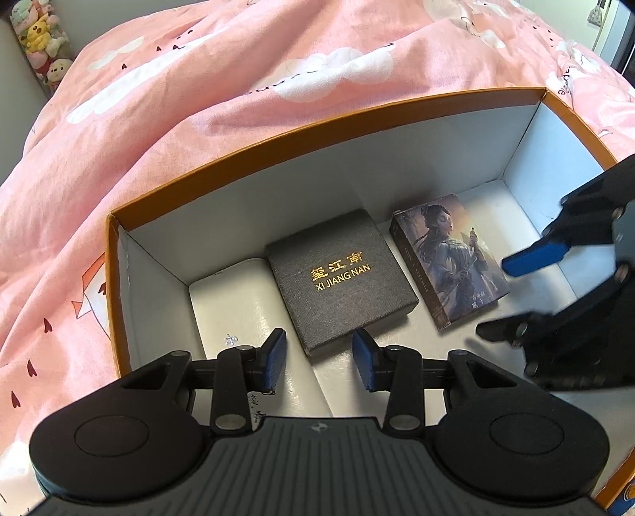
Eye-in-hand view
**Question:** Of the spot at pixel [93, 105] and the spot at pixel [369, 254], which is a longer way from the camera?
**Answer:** the spot at pixel [93, 105]

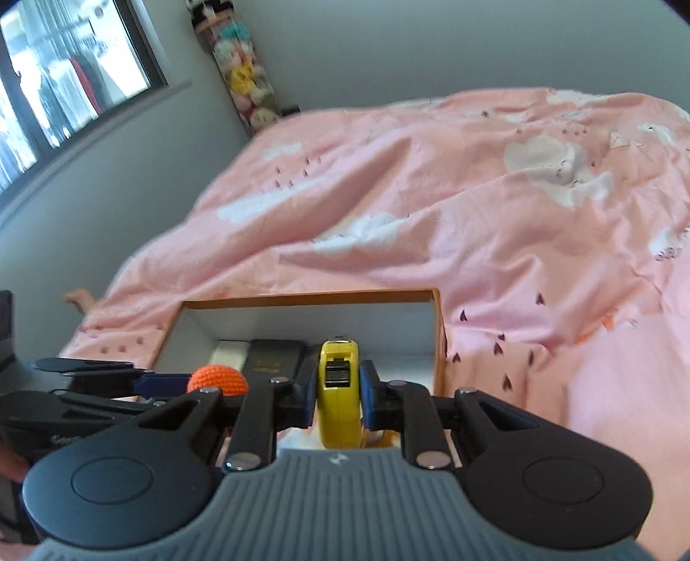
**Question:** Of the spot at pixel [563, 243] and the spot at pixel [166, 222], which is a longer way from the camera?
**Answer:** the spot at pixel [166, 222]

